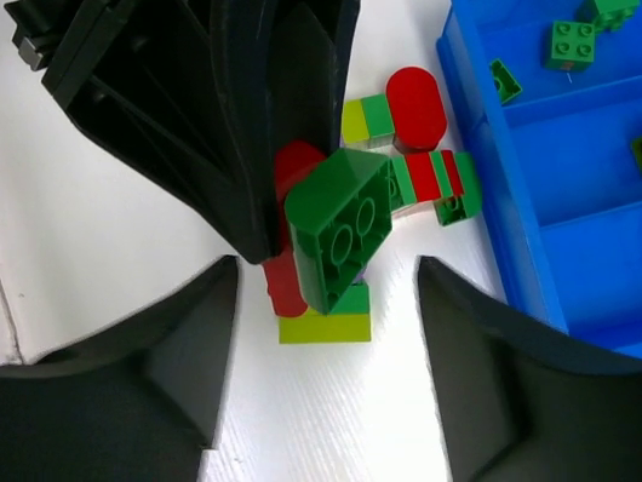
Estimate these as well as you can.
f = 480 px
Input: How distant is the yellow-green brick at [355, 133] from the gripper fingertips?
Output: 210 mm.
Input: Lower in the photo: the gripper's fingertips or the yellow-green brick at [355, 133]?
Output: The gripper's fingertips.
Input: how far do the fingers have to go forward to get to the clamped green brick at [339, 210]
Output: 6 mm.
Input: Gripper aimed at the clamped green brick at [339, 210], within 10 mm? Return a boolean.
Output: False
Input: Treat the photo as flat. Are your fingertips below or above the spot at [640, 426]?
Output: Above.
